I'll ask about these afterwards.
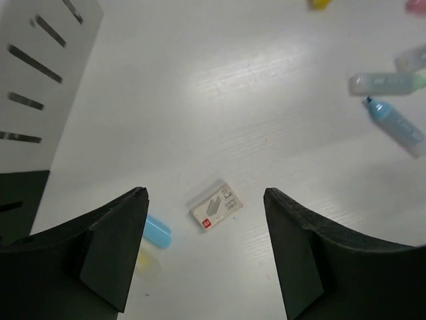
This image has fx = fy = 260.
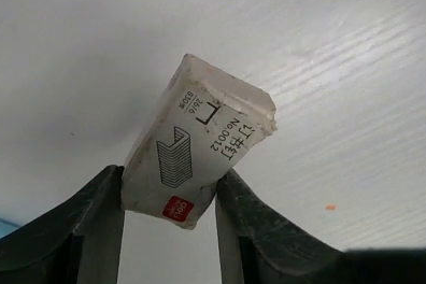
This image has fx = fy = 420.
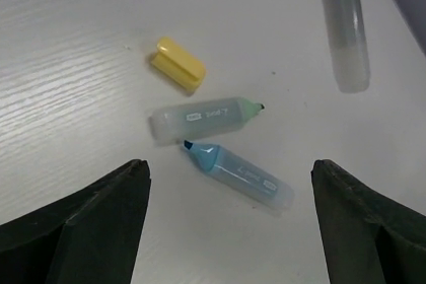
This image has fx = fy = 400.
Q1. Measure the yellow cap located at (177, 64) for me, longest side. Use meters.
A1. 0.042m.

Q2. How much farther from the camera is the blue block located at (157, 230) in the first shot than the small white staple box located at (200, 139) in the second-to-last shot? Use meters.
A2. 0.161m.

